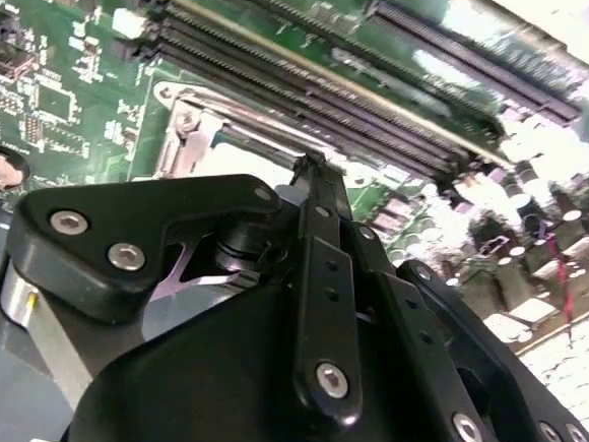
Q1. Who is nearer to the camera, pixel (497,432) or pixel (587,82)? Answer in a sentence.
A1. The nearer one is pixel (497,432).

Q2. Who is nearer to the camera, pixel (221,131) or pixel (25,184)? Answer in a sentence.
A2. The nearer one is pixel (221,131).

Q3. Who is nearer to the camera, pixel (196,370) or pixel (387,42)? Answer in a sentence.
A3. The nearer one is pixel (196,370).

